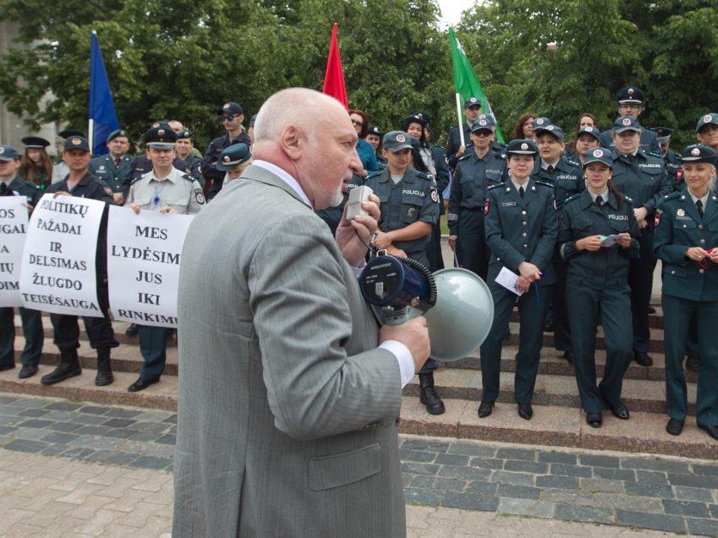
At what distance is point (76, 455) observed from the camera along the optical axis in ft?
17.5

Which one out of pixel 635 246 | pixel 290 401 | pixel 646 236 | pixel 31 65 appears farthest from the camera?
pixel 31 65

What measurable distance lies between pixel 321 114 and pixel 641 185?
562cm

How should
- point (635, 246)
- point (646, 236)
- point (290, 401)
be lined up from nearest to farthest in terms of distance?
point (290, 401)
point (635, 246)
point (646, 236)

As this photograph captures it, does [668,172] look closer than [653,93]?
Yes

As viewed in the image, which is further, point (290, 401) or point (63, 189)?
point (63, 189)

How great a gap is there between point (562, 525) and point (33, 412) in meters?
4.95

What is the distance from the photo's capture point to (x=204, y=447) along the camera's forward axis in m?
1.81

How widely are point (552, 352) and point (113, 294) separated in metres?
4.50

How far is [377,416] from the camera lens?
1695 millimetres

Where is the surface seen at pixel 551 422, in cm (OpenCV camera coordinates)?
(161, 128, 567)

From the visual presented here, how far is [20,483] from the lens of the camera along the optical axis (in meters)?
4.82

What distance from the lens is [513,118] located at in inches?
668

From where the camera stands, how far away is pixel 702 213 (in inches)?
215

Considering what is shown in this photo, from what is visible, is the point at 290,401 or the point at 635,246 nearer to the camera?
the point at 290,401

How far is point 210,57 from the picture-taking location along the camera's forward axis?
22020 mm

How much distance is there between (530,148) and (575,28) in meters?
9.82

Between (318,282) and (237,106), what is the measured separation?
811 centimetres

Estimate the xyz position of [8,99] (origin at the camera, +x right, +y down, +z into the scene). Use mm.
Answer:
(-11614, -5622, 22015)

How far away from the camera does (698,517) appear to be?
4.20 meters

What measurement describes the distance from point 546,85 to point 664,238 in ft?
34.7

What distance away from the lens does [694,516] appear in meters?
4.22

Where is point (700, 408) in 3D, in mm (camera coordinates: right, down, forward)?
(2705, 1108, 5417)
